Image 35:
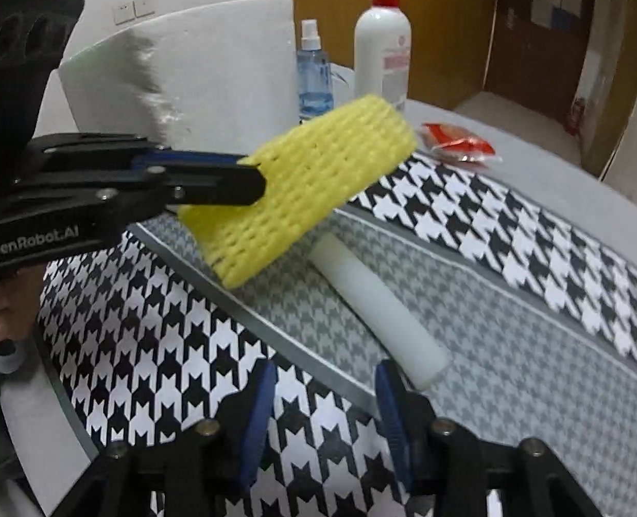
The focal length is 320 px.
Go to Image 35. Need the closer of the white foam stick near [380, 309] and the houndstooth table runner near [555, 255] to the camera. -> The white foam stick.
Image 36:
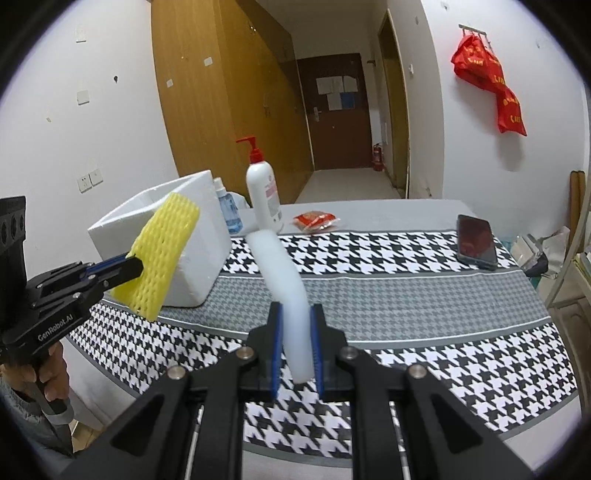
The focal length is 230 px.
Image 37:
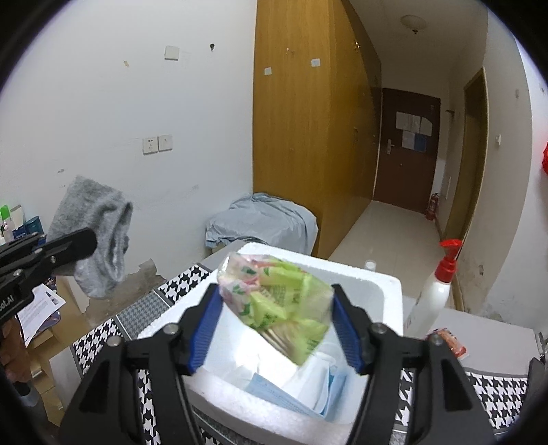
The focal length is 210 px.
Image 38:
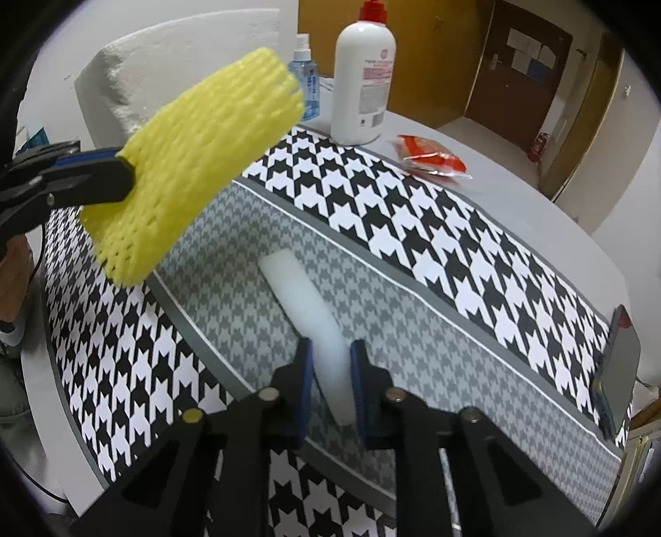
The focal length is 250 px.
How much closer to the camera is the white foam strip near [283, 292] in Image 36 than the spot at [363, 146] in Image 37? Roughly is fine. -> 1.87 m.
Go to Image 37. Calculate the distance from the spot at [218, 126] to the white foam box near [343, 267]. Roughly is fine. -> 1.24 m.
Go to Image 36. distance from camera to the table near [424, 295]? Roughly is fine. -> 0.25 m.
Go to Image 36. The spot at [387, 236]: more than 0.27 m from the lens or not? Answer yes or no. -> Yes.
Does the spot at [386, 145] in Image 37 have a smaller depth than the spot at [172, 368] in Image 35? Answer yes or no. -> No.
